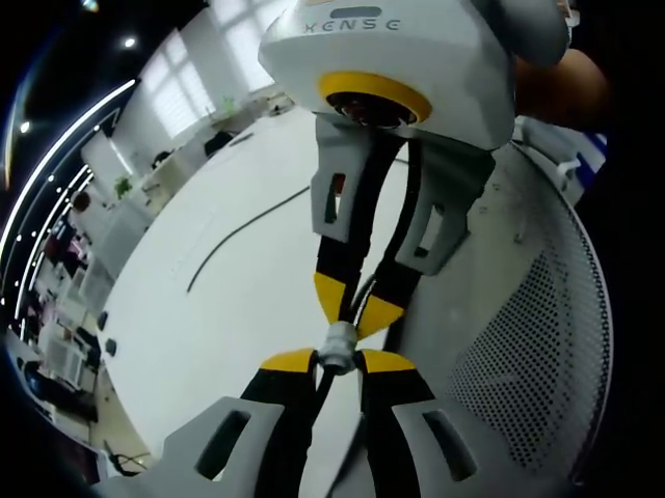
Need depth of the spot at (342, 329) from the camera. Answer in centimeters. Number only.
11.4
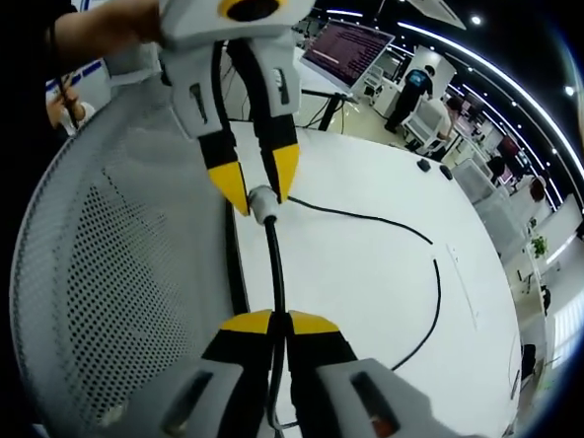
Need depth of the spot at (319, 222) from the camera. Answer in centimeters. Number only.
38.1
